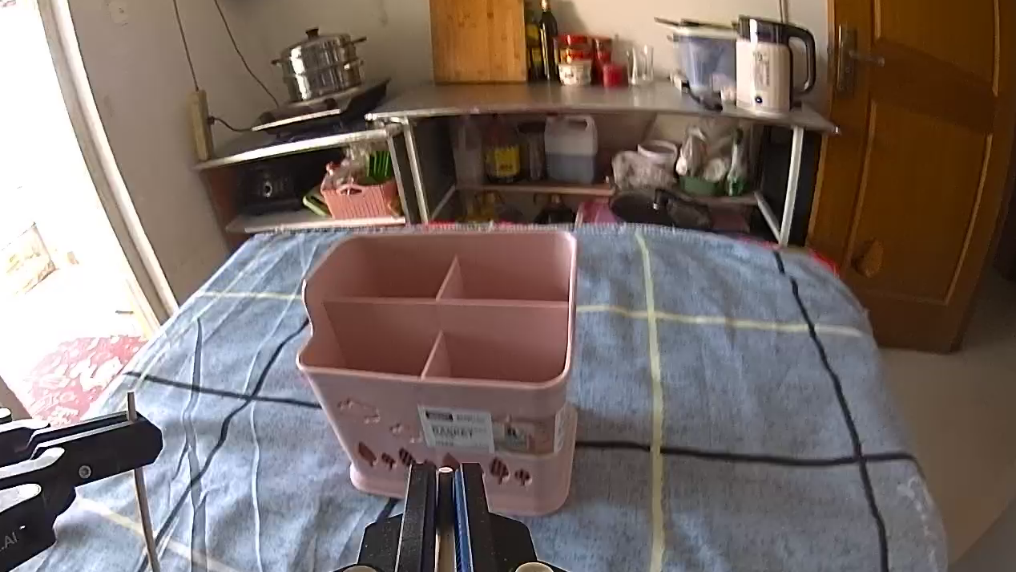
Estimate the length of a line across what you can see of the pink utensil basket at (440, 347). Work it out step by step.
Real size ≈ 14.5 cm
Edges: (302, 371), (569, 372)
Size in pixels = √((569 − 302)² + (372 − 371)²) = 267 px
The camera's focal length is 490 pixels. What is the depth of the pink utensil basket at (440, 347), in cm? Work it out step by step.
Distance from the camera = focal length × real size / size in pixels = 490 × 14.5 / 267 = 26.6 cm
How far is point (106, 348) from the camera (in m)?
1.916
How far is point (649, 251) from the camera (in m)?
0.482
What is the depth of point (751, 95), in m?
0.851
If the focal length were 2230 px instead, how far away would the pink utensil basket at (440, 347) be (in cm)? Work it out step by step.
Distance from the camera = focal length × real size / size in pixels = 2230 × 14.5 / 267 = 121.1 cm
